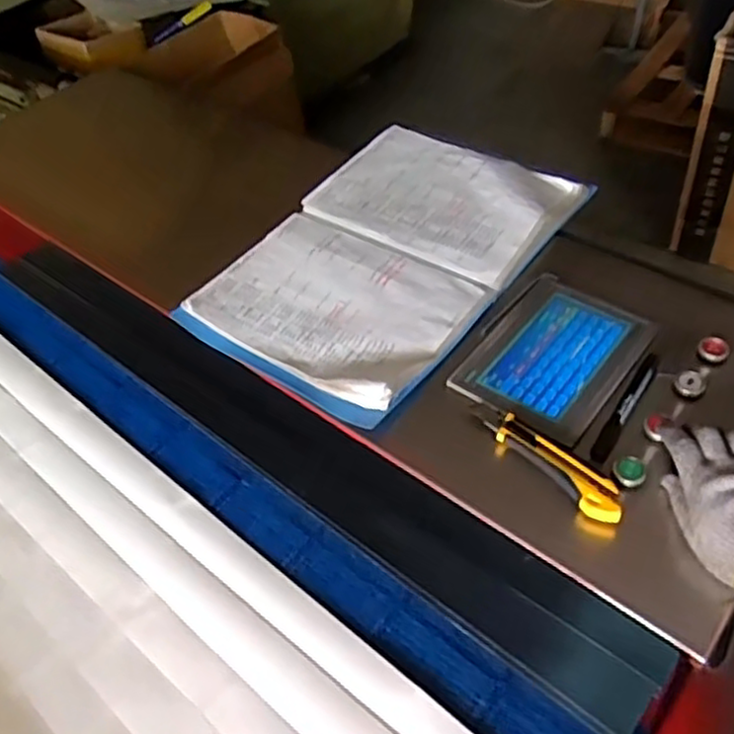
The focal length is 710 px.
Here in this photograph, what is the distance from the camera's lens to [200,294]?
85.5 centimetres

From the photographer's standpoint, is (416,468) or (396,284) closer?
(416,468)

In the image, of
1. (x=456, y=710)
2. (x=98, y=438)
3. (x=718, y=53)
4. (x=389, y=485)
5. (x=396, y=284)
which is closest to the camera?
(x=456, y=710)

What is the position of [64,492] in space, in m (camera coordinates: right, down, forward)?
(-0.297, 0.123, 0.712)

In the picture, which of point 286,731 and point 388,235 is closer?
point 286,731

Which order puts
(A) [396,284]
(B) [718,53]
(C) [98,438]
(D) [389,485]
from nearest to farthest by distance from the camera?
(D) [389,485] → (C) [98,438] → (A) [396,284] → (B) [718,53]

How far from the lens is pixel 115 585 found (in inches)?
25.19

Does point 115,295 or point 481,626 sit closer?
point 481,626

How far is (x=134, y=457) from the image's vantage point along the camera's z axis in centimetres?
72.8

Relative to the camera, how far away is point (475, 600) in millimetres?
590

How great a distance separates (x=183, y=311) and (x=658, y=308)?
1.781ft

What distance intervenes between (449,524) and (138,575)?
0.919 feet

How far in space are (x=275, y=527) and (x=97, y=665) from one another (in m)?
0.18

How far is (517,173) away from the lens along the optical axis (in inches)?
36.67

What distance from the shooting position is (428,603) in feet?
1.95

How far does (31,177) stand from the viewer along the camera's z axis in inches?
67.54

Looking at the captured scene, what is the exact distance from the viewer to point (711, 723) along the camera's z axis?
53.2cm

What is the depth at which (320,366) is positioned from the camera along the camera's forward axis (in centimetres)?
77.0

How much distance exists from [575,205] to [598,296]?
16.1cm

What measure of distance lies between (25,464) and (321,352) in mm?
324

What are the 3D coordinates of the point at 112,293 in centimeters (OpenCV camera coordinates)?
(-32.0, -9.2, 90.1)

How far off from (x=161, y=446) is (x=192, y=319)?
0.17 meters

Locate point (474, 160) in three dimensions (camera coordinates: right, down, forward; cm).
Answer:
(14.8, -28.3, 96.8)
